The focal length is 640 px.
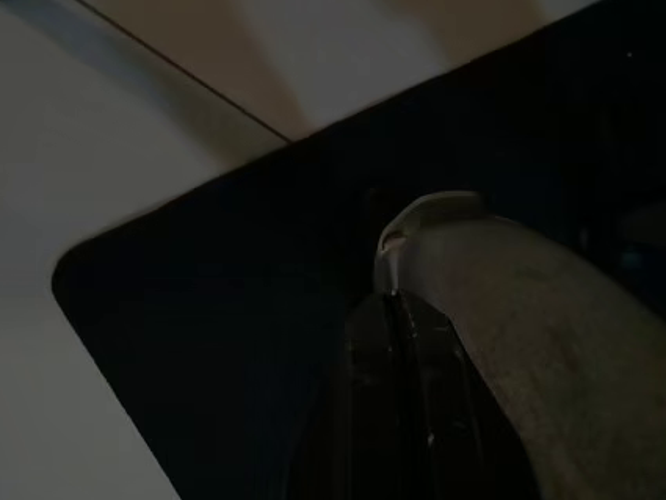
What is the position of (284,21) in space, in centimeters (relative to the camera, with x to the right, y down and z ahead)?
(-4.6, -21.7, 60.2)

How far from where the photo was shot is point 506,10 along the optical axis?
0.61 metres

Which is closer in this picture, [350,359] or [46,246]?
[350,359]

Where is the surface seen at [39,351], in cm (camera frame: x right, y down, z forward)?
(-29.0, 10.1, 64.1)

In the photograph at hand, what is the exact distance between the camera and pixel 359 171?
0.63 m

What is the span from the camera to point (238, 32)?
0.60 m

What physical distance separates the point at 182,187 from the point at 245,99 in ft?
0.34

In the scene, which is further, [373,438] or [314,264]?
[314,264]

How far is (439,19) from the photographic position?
0.61 metres

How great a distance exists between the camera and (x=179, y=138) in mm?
616

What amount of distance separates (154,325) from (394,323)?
0.59m

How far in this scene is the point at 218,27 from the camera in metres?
0.60

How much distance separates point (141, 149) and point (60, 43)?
0.12 metres

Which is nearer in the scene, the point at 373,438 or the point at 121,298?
the point at 373,438

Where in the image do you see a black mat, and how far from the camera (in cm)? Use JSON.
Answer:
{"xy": [235, 333], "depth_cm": 65.1}

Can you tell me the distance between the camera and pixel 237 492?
0.68 meters

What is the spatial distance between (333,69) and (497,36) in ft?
0.54

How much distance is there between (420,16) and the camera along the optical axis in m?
0.61
